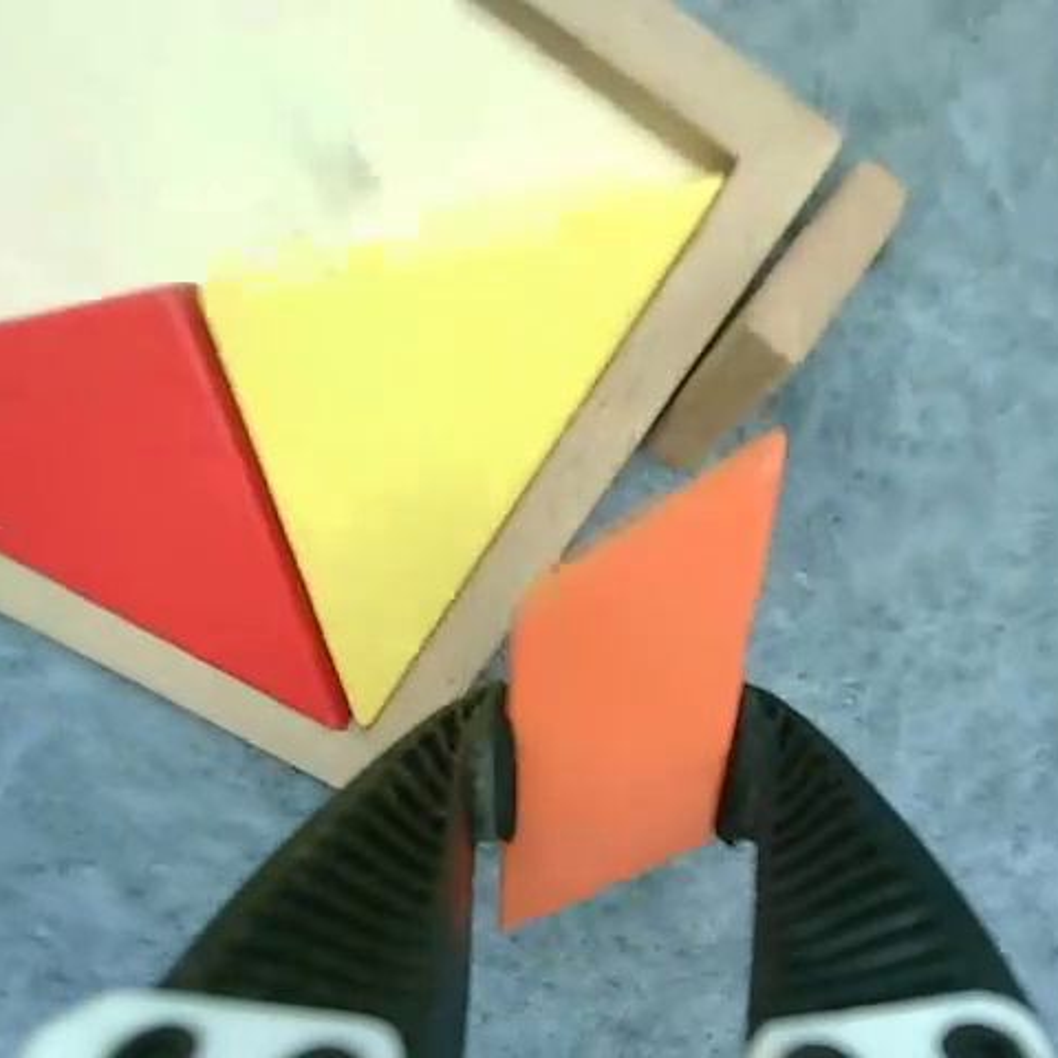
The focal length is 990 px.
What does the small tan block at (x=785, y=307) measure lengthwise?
4.6 cm
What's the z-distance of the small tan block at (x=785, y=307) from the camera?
11.8 cm
